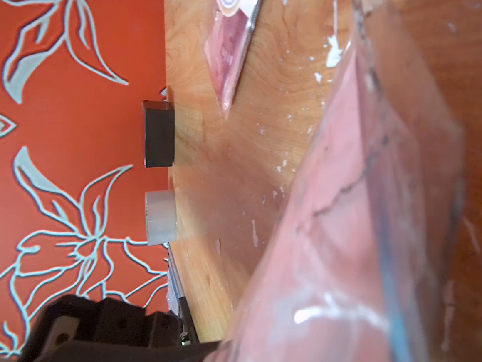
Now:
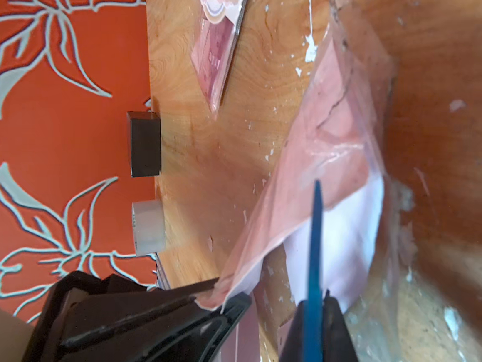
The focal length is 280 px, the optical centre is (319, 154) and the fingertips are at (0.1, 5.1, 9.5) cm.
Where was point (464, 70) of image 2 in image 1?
out of view
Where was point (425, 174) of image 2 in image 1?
[476, 226]
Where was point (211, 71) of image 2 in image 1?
[224, 68]
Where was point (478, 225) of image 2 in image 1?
out of view
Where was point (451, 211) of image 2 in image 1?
out of view
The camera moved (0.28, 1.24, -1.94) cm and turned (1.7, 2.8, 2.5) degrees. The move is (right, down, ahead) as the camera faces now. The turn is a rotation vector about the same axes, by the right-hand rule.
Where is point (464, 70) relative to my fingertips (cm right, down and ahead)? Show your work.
Same point in image 1: out of view, so can't triangulate
Estimated depth ~ 8.5 cm
Right of the camera = (x - centre x) * depth / focal length = (464 - 319) * 8.5 / 280 = 4.4 cm
Down from the camera = (y - centre y) * depth / focal length = (70 - 154) * 8.5 / 280 = -2.5 cm
Offset = (right, down, depth) - fingertips = (4.4, -2.5, 8.5) - (0.1, 5.1, 9.5) = (4.3, -7.6, -1.0) cm
Between the fingers? no
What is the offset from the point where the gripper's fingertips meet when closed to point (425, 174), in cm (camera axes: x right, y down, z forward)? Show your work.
Same point in image 1: (476, 226)
Lens distortion: small
Corrected for the turn = (476, 226) rotated by (-1.7, -2.8, -2.5) degrees = (463, 226)
Disparity in y = 226 - 174 = 52 px
Pixels from centre = 226 - 154 = 72 px
Depth = (focal length * move down - pixels from centre * move ahead) / disparity = (280 * 1.24 - 72 * (-1.94)) / 52 = (347.2 - (-139.68)) / 52 = 486.88 / 52 = 9.4 cm
Right of the camera = (x - centre x) * depth / focal length = (425 - 319) * 9.4 / 280 = 3.6 cm
Down from the camera = (y - centre y) * depth / focal length = (174 - 154) * 9.4 / 280 = 0.7 cm
Offset = (right, down, depth) - fingertips = (3.6, 0.7, 9.4) - (0.1, 5.1, 9.5) = (3.5, -4.4, -0.1) cm
Between the fingers? no
